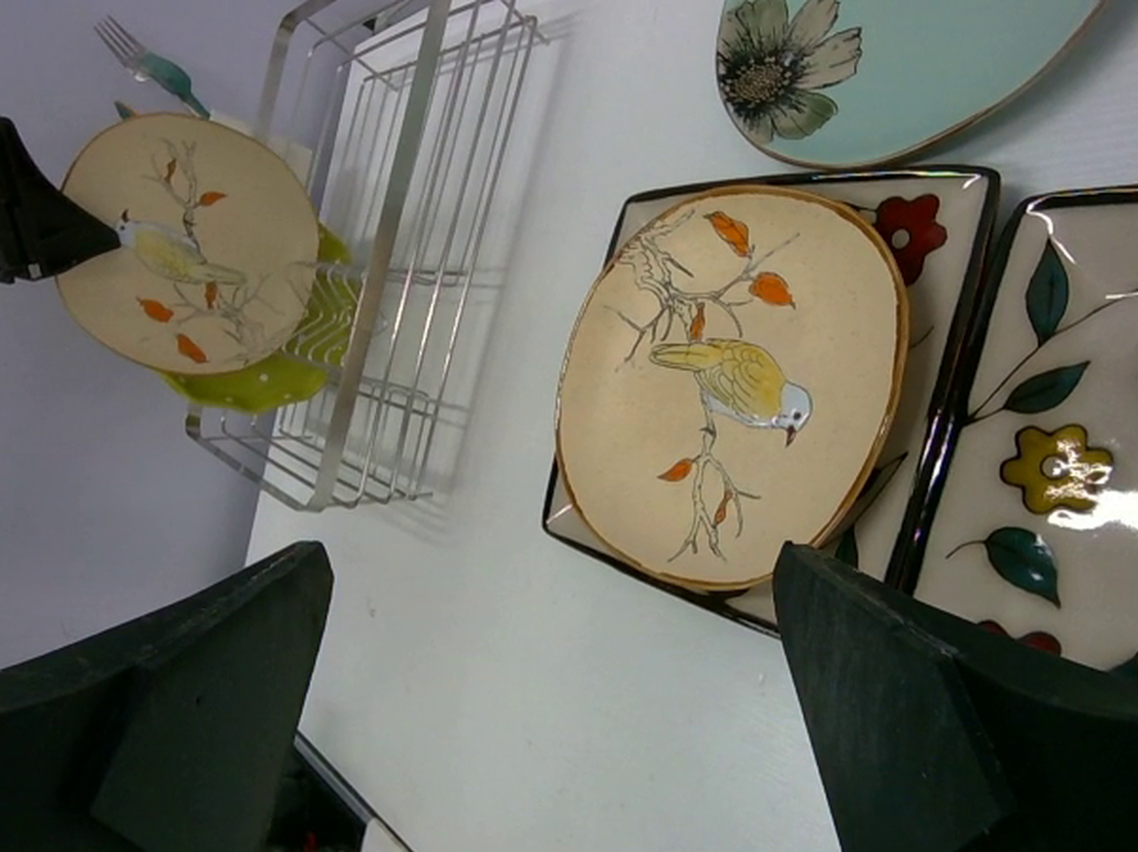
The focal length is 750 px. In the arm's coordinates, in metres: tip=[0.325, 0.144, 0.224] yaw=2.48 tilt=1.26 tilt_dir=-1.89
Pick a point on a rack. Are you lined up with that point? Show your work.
Rack: pixel (416, 114)
Where the gripper would land if lowered vertically: (947, 598)
Error right in the image ≈ -0.240 m
Error up in the image ≈ 0.309 m
Image right, in the arm's axes = (cos(yaw), sin(yaw)) = (cos(2.48), sin(2.48)) = (-0.789, 0.614)
Image up, in the arm's axes = (-sin(yaw), cos(yaw)) = (-0.614, -0.789)
Move = error right * image right + error up * image up = -0.240 * (-0.789, 0.614) + 0.309 * (-0.614, -0.789) = (0.000, -0.391) m
Goal = tip + move = (0.325, 0.144) + (0.000, -0.391) = (0.325, -0.247) m
Length of the move = sqrt(0.000^2 + (-0.391)^2) = 0.391 m
Lined up (within 0.02 m)? 0.391 >= 0.02, so no
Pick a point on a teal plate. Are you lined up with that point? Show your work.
Teal plate: pixel (859, 84)
Where the gripper would land if lowered vertically: (947, 598)
Error right in the image ≈ -0.006 m
Error up in the image ≈ 0.242 m
Image right, in the arm's axes = (cos(yaw), sin(yaw)) = (cos(2.48), sin(2.48)) = (-0.789, 0.614)
Image up, in the arm's axes = (-sin(yaw), cos(yaw)) = (-0.614, -0.789)
Move = error right * image right + error up * image up = -0.006 * (-0.789, 0.614) + 0.242 * (-0.614, -0.789) = (-0.144, -0.195) m
Goal = tip + move = (0.325, 0.144) + (-0.144, -0.195) = (0.181, -0.051) m
Length of the move = sqrt((-0.144)^2 + (-0.195)^2) = 0.242 m
Lined up (within 0.02 m)? 0.242 >= 0.02, so no
